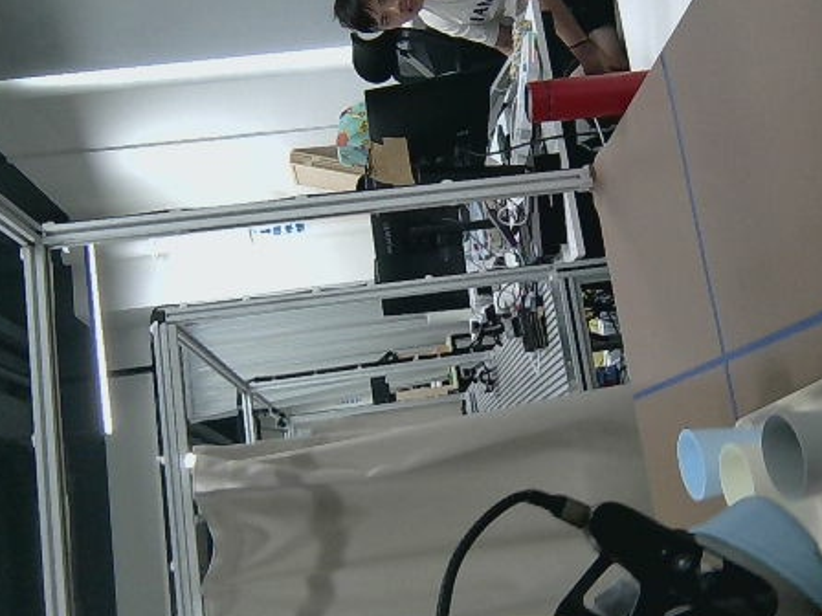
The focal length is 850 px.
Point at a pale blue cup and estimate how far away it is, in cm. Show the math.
Pixel: (699, 444)
Opposite edges: (719, 428), (719, 497)
Size in pixels = 497 - 428 = 69 px
Actual size ≈ 7.5 cm
Distance = focal length × actual size / size in pixels = 850 × 7.5 / 69 = 92.4 cm
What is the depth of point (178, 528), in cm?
183.4
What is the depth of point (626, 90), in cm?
132.4
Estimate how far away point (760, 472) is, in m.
0.771
